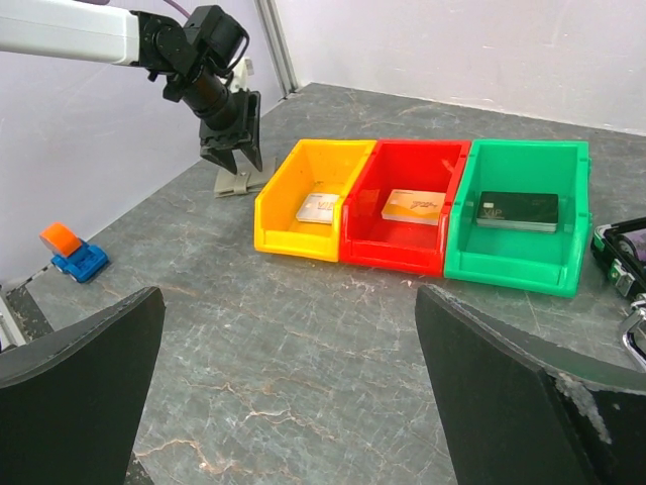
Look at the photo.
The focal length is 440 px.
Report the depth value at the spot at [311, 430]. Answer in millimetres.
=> Estimated at 407 mm.
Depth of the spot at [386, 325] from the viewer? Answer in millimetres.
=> Maybe 473 mm.
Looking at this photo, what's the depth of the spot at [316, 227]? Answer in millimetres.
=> Roughly 603 mm from the viewpoint.
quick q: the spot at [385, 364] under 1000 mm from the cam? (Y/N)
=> Y
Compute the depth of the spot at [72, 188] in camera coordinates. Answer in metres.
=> Depth: 0.753 m.
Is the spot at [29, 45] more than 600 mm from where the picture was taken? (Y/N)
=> N
